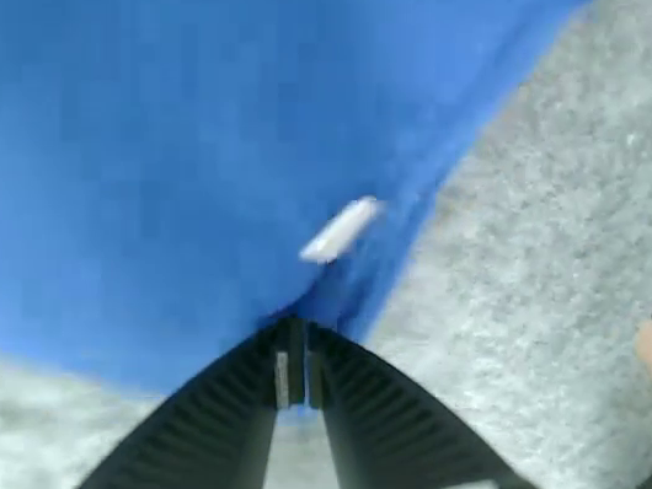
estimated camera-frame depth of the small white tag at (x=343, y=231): 14 centimeters.
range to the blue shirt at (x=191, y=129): 13 centimeters.
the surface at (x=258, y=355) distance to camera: 12 centimeters.
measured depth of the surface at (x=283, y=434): 19 centimeters.
